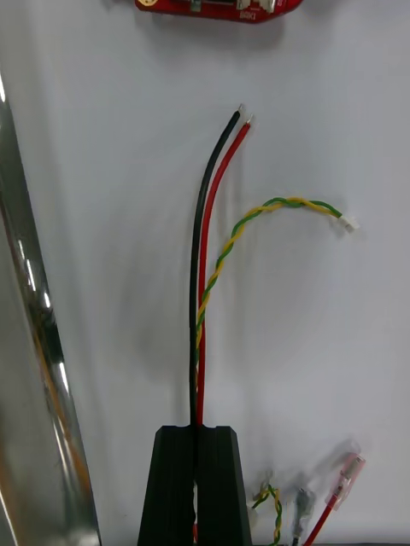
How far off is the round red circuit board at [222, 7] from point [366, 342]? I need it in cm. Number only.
10.6
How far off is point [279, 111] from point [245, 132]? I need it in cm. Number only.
1.1
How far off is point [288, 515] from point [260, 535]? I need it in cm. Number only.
1.6
